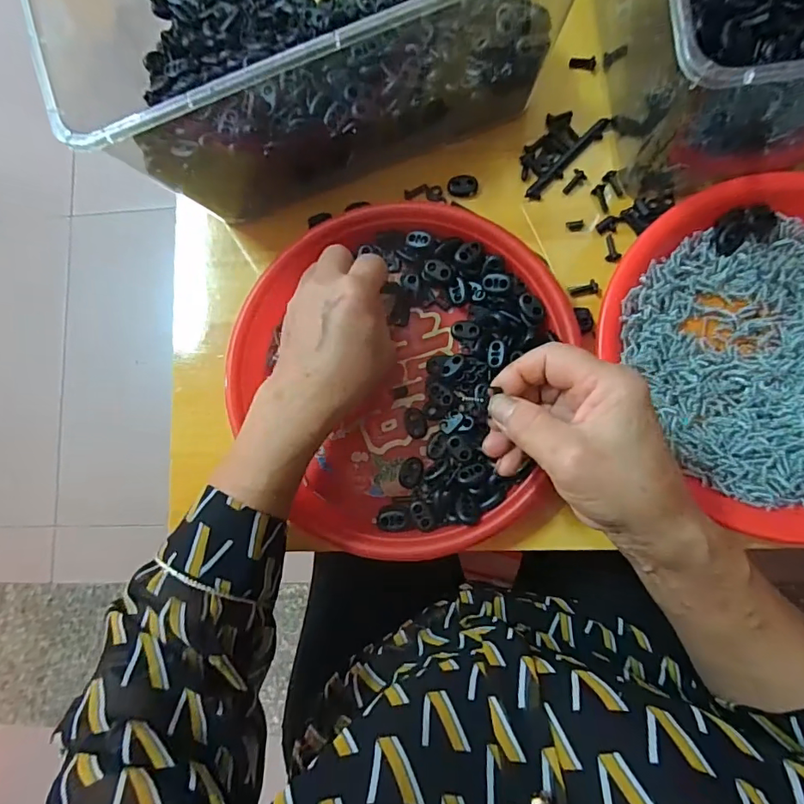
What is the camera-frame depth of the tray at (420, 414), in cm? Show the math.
Edge pixels: (402, 201), (402, 559)
Real size across the view ≈ 25.0 cm
Apparent size = 559 - 201 = 358 px
Focal length ≈ 490 px
Distance = focal length * real size / apparent size = 490 * 25.0 / 358 = 34.2 cm
